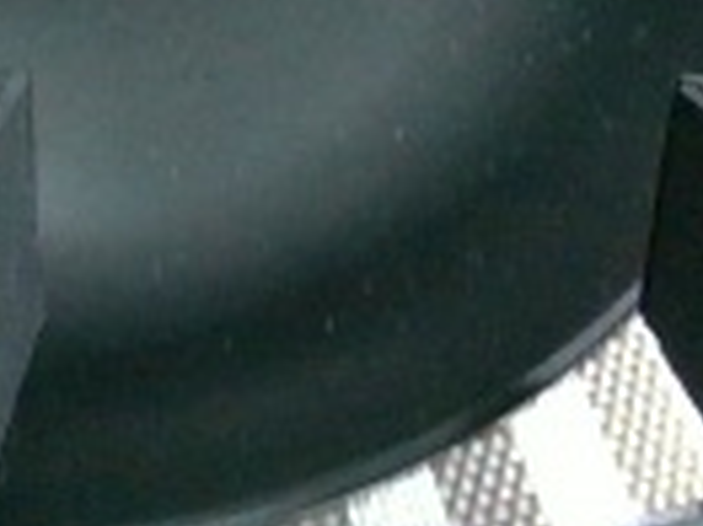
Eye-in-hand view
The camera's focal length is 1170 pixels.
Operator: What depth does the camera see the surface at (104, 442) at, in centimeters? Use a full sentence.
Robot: The surface at (104, 442) is at a depth of 11.2 centimeters.
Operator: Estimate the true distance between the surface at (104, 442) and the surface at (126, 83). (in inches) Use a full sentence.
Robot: Measured in 3D, the distance from the surface at (104, 442) to the surface at (126, 83) is 2.0 inches.
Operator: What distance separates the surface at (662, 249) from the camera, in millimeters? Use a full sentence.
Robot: The camera sees the surface at (662, 249) at a depth of 109 millimeters.
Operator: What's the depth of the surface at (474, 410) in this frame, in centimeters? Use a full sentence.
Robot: Looking through the camera, the surface at (474, 410) is about 11.5 centimeters away.
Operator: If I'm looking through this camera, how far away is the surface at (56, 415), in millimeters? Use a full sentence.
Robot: Measured from the camera, the surface at (56, 415) is 109 millimeters away.
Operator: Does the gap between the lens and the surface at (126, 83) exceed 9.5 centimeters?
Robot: Yes
